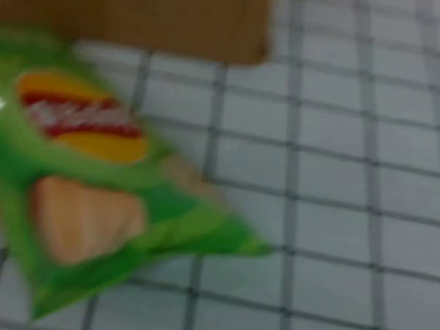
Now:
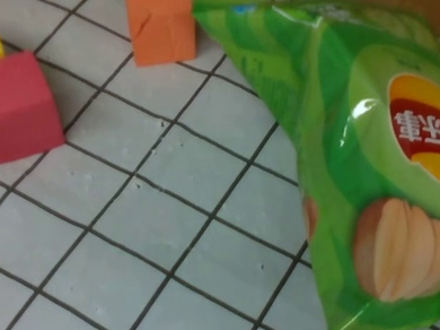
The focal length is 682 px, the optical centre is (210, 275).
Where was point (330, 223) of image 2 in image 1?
[12, 208]
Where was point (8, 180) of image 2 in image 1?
out of view
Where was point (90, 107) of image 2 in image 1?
out of view
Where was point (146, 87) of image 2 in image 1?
out of view
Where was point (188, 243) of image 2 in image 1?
out of view
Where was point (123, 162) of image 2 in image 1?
out of view
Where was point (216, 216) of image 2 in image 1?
out of view
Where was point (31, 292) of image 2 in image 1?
out of view
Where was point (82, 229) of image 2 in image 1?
out of view
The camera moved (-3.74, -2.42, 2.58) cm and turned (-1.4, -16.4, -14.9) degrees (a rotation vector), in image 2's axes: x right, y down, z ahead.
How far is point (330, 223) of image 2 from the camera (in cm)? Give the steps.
Same point in image 1: (12, 208)
Lens distortion: small
Without the rotation = (12, 208) rotated by (1.4, 16.4, 14.9) degrees = (235, 172)
Parallax in x = 235 - 330 = -95 px
Pixels from centre = 235 - 210 = 25 px
Depth = (focal length * move right - pixels from centre * move ahead) / parallax = (682 * (-3.74) - 25 * 2.58) / (-95) = (-2550.68 - 64.5) / (-95) = -2615.18 / (-95) = 27.5 cm
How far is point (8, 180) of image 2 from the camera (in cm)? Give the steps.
Same point in image 1: out of view, so can't triangulate
Estimated depth ~ 34.4 cm
